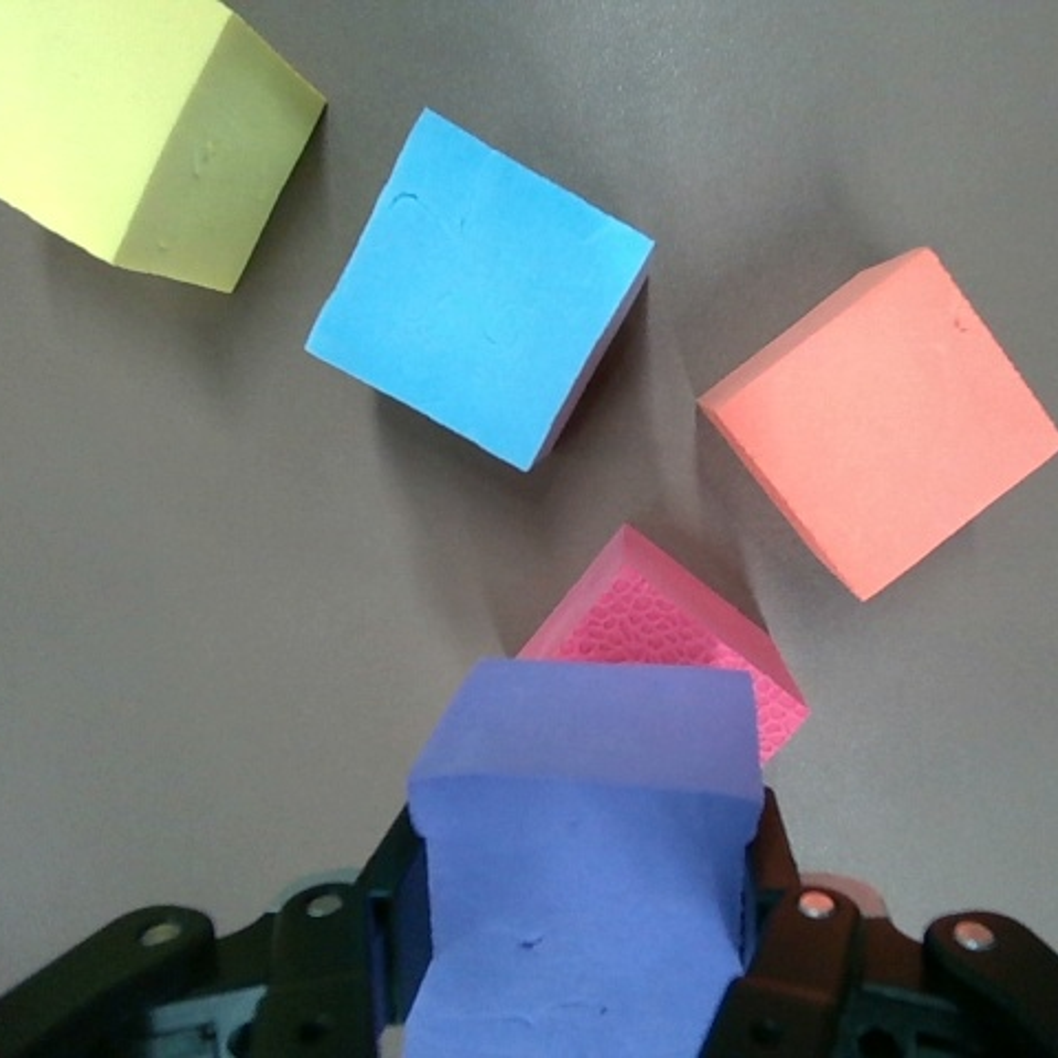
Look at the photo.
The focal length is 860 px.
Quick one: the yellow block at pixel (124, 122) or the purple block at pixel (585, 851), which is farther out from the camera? The yellow block
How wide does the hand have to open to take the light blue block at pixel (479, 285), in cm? About 6.0 cm
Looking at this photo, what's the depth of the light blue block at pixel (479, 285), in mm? About 195 mm
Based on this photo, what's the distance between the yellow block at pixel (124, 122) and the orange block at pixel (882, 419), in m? About 0.182 m
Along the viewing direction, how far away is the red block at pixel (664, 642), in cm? About 20.8 cm
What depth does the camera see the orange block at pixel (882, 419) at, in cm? About 20.1 cm
